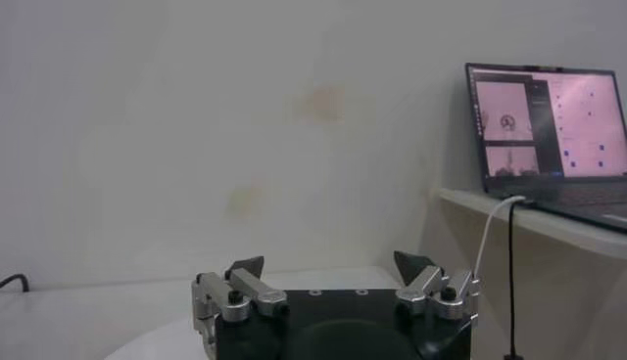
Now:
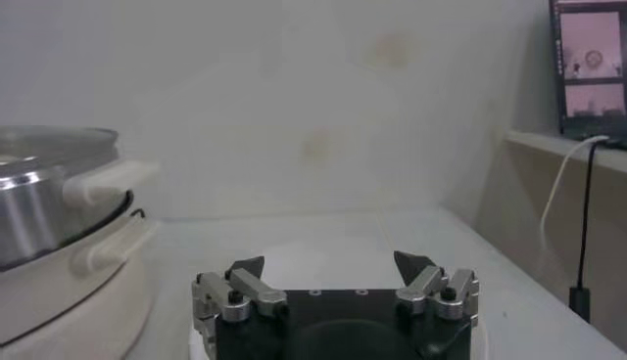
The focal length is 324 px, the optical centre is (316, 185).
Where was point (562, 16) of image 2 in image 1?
[477, 83]
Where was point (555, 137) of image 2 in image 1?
[481, 196]
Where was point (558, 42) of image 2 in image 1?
[476, 106]
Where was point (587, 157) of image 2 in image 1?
[507, 216]
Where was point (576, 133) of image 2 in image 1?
[498, 192]
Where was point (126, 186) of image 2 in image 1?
out of view
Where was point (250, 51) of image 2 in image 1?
[169, 98]
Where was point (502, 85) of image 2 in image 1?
[429, 144]
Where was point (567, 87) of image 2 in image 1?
[487, 148]
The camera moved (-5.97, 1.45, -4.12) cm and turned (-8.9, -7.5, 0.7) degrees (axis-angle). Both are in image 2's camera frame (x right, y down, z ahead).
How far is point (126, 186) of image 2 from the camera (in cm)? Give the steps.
Match in image 1: out of view, so can't triangulate
Estimated depth ~ 27.6 cm
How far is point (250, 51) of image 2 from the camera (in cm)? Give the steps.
Match in image 1: (169, 98)
Lens distortion: small
Corrected for the turn = (169, 98) rotated by (8.9, 7.5, -0.7) degrees = (210, 49)
Shift in x = 210 - 250 = -40 px
Pixels from centre = 210 - 316 = -106 px
Depth = (focal length * move right - pixels from centre * move ahead) / shift = (324 * (-5.97) - (-106) * (-4.12)) / (-40) = (-1934.28 - 436.72) / (-40) = -2371 / (-40) = 59.3 cm
